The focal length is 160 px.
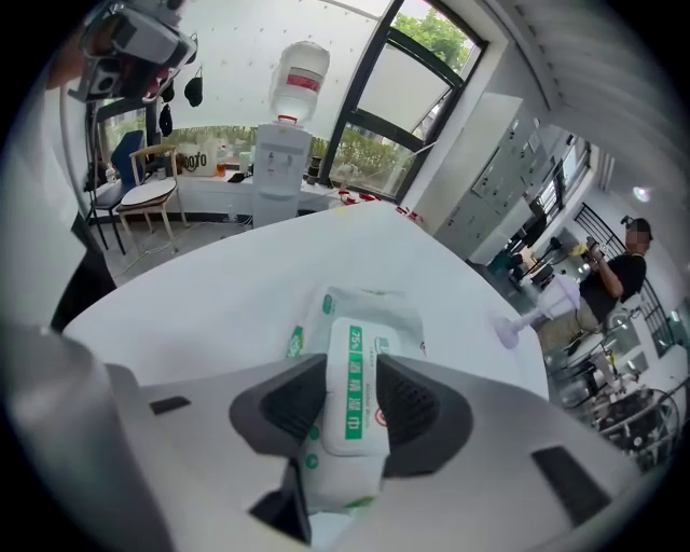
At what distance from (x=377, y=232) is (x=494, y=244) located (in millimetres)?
2210

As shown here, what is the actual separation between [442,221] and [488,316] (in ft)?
4.107

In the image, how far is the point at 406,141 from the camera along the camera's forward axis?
1.315 m

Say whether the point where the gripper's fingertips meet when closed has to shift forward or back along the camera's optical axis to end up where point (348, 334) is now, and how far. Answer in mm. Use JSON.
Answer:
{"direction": "forward", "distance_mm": 30}

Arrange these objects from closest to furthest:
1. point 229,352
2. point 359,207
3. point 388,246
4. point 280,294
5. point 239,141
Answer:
1. point 229,352
2. point 280,294
3. point 388,246
4. point 359,207
5. point 239,141

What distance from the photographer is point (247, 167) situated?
106.3cm

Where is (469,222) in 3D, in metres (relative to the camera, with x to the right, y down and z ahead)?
(1.149, -0.492, 1.331)

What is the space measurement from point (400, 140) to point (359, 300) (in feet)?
5.968

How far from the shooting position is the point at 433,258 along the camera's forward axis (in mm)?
356

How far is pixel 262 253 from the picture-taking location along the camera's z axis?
19.3 cm

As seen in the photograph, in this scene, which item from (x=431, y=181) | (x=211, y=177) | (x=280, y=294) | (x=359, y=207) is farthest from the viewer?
(x=431, y=181)

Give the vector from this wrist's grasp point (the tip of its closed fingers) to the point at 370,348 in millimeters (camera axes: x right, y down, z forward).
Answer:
(24, 14, 29)

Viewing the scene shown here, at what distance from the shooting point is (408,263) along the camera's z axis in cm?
29.7

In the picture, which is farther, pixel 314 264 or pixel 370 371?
pixel 314 264

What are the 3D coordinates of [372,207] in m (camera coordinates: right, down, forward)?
(0.061, -0.184, 0.433)

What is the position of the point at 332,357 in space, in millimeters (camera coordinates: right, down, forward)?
(-14, 66, 118)

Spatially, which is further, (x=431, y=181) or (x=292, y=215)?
(x=431, y=181)

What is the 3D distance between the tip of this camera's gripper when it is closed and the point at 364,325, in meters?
0.042

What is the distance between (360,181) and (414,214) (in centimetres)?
71.2

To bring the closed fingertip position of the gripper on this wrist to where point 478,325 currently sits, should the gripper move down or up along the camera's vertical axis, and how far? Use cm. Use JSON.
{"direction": "down", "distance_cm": 4.5}

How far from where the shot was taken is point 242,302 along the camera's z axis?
143 millimetres

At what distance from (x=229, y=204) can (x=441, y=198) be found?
1808mm

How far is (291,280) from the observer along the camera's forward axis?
182mm

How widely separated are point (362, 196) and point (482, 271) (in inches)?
78.73

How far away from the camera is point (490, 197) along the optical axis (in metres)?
1.118

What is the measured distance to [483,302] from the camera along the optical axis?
31.4 cm

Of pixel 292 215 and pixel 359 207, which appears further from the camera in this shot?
pixel 292 215
